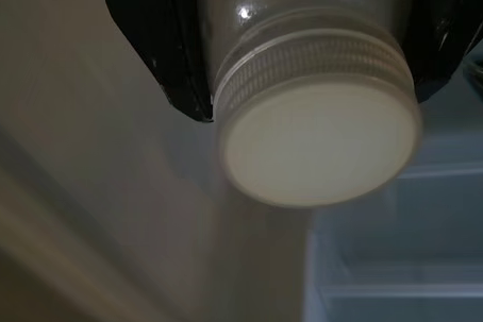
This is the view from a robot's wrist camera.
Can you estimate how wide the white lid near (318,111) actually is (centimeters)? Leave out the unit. 3.2
